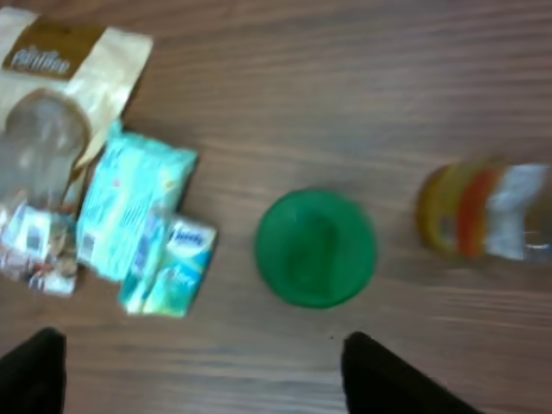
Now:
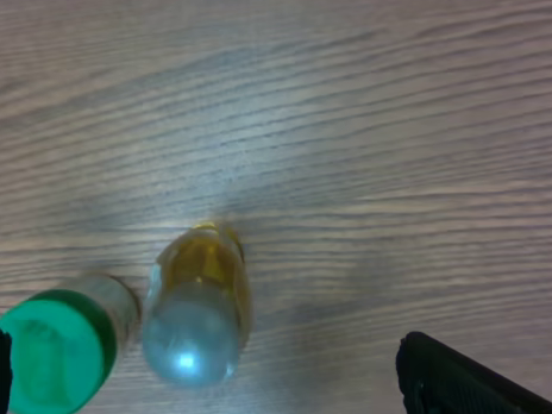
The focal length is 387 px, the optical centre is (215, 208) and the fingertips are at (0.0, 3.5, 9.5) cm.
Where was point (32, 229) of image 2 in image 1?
[270, 135]
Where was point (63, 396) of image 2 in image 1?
[326, 287]
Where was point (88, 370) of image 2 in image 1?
[358, 268]
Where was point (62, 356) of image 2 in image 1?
[333, 251]
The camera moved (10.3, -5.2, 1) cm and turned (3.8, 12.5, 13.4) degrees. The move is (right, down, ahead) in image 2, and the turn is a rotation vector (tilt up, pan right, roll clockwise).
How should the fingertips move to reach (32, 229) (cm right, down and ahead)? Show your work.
Match in image 1: (270, 135)
Lens distortion: small
Without the rotation = (270, 135) rotated by (-3.8, -12.5, -13.4) degrees = (171, 161)
Disparity in x = 171 - 32 = 139 px
Pixels from centre = 171 - 215 = -44 px
Depth = (focal length · move right - pixels from centre · move ahead) / disparity = (387 · 10.3 - (-44) · 1) / 139 = (3986.1 - (-44)) / 139 = 4030.1 / 139 = 29.0 cm
Right of the camera = (x - centre x) · depth / focal length = (32 - 215) · 29.0 / 387 = -13.7 cm
Down from the camera = (y - centre y) · depth / focal length = (229 - 208) · 29.0 / 387 = 1.6 cm
Offset = (right, down, depth) - fingertips = (-13.7, 1.6, 29.0) - (0.0, 3.5, 9.5) = (-13.7, -1.9, 19.5) cm
Would closing now pinch that exact spot? no
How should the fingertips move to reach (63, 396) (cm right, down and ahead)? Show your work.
Match in image 1: (326, 287)
Lens distortion: small
Without the rotation = (326, 287) rotated by (-3.8, -12.5, -13.4) degrees = (258, 292)
Disparity in x = 258 - 63 = 195 px
Pixels from centre = 258 - 215 = 43 px
Depth = (focal length · move right - pixels from centre · move ahead) / disparity = (387 · 10.3 - 43 · 1) / 195 = (3986.1 - 43) / 195 = 3943.1 / 195 = 20.2 cm
Right of the camera = (x - centre x) · depth / focal length = (63 - 215) · 20.2 / 387 = -7.9 cm
Down from the camera = (y - centre y) · depth / focal length = (396 - 208) · 20.2 / 387 = 9.8 cm
Offset = (right, down, depth) - fingertips = (-7.9, 9.8, 20.2) - (0.0, 3.5, 9.5) = (-7.9, 6.3, 10.7) cm
Would closing now pinch that exact spot? no
